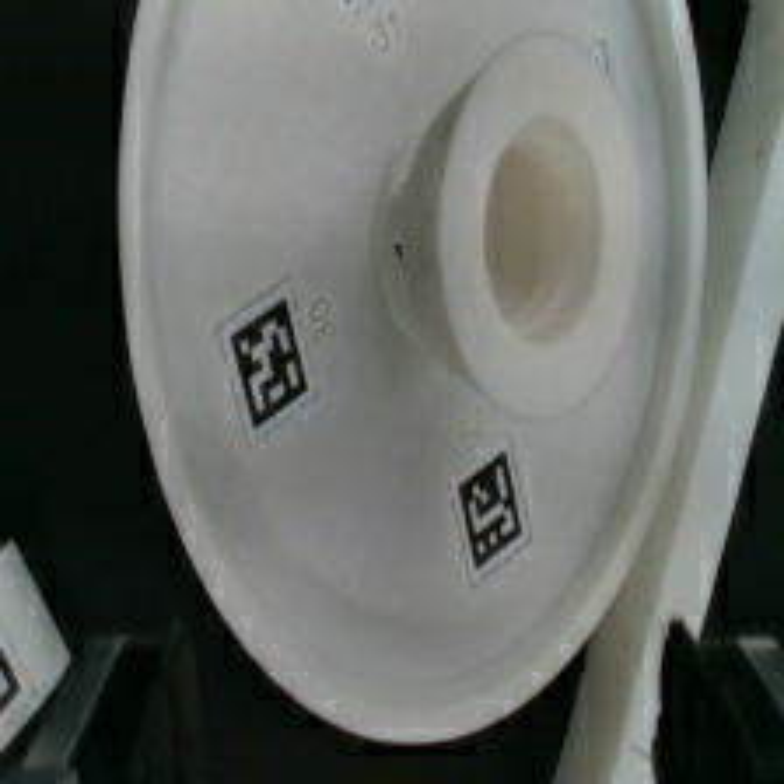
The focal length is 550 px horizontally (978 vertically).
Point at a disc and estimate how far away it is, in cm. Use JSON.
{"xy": [411, 558], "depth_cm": 20.9}
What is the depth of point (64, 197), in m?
0.182
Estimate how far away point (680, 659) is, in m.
0.080
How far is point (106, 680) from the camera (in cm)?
7.3
